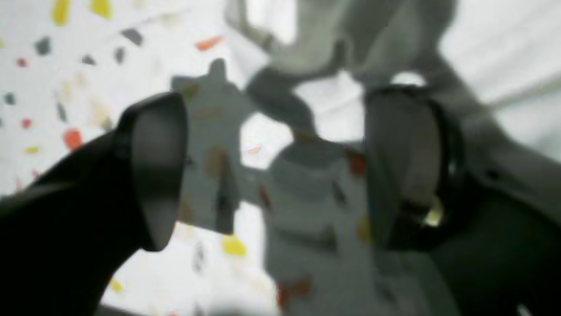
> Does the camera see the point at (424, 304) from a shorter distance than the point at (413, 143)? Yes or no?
no
